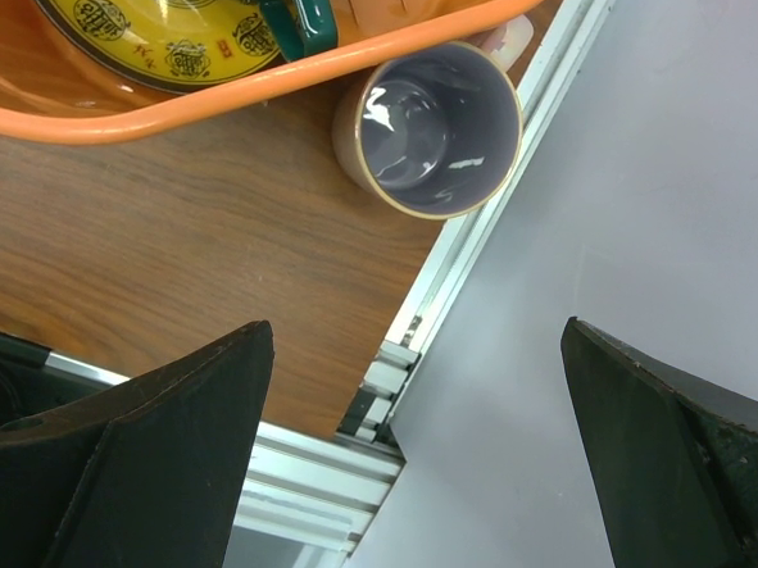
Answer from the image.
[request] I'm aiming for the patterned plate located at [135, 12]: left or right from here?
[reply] Left.
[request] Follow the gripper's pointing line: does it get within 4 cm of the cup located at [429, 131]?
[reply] No.
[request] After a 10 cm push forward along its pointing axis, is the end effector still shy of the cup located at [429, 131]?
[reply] Yes.
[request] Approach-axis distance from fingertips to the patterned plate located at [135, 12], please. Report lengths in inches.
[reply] About 7.5 in.
